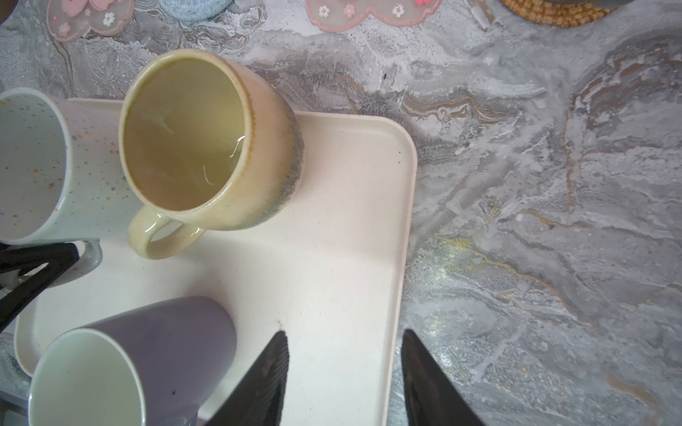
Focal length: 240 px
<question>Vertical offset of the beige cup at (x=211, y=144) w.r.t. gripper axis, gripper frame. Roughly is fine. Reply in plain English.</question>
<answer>Measured in the wrist cam image, the beige cup at (x=211, y=144)'s vertical distance from the end effector's aim line is 4 centimetres up.</answer>
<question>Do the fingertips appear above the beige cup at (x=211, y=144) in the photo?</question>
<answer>No.</answer>
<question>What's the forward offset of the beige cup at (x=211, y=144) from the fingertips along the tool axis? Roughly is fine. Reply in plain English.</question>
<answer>The along-axis distance from the fingertips to the beige cup at (x=211, y=144) works out to 13 centimetres.</answer>
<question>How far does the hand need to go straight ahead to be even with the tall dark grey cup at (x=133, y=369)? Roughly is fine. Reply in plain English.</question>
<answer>The gripper's remaining advance to be level with the tall dark grey cup at (x=133, y=369) is 2 centimetres.</answer>
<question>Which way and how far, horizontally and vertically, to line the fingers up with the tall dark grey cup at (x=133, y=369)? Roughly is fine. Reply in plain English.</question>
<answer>In the plane perpendicular to the gripper's axis, the tool must move to align with the tall dark grey cup at (x=133, y=369) by 11 centimetres to the left and 5 centimetres down.</answer>
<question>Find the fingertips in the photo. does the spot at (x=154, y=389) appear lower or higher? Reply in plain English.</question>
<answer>The spot at (x=154, y=389) is lower in the photo.</answer>
